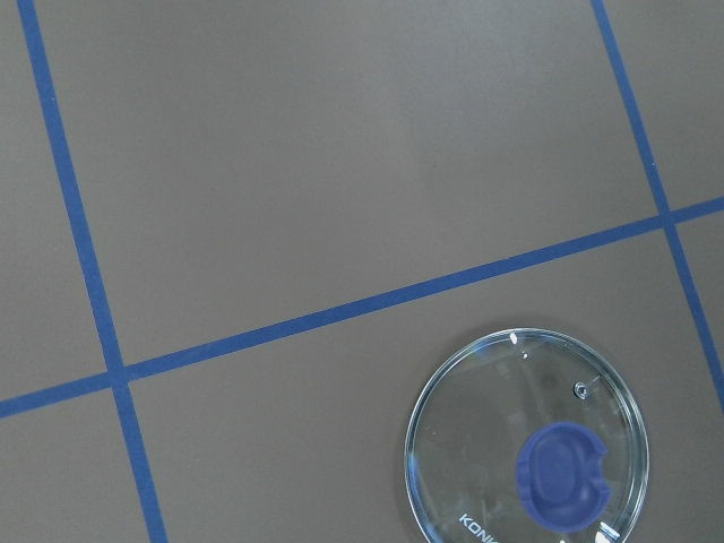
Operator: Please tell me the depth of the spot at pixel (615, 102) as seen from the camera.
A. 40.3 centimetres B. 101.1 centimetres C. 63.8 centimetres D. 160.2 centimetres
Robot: A
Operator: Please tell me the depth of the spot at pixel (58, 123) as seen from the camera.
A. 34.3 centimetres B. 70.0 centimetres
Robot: A
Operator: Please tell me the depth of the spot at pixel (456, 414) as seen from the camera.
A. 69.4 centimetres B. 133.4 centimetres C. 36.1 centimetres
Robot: C
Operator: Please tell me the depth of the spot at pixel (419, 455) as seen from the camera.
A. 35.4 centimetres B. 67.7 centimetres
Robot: A
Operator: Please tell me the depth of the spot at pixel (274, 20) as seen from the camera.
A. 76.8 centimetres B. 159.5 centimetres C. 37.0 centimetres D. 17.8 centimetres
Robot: C
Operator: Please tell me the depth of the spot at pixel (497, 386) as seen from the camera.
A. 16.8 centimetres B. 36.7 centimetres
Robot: B
